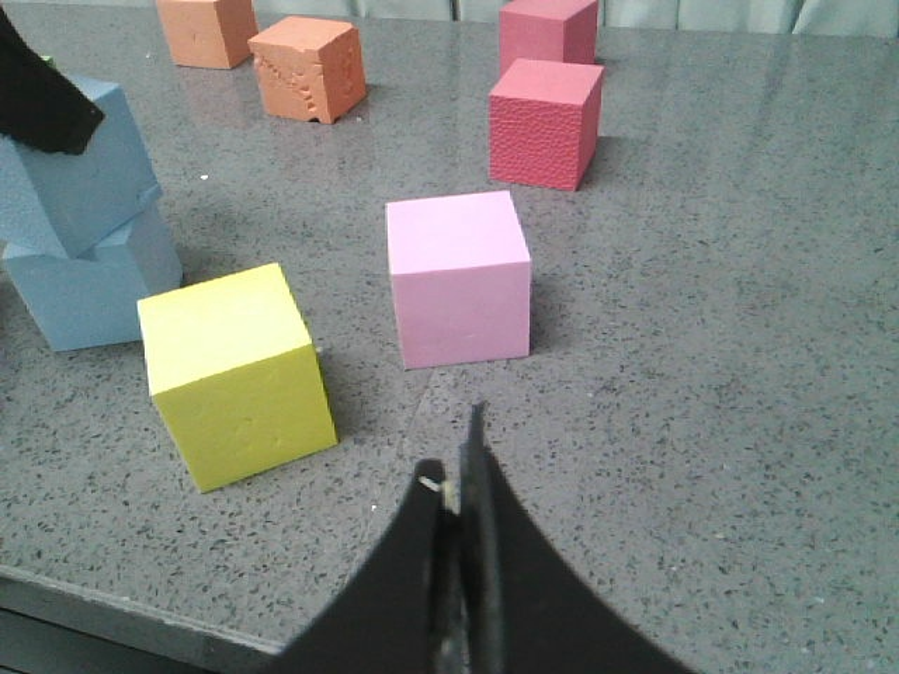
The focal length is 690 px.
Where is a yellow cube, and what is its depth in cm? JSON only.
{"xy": [239, 393], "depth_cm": 26.7}
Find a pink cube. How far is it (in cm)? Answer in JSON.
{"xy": [457, 249], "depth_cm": 31.0}
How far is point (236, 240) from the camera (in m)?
0.433
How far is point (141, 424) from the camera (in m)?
0.322
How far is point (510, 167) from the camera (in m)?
0.461
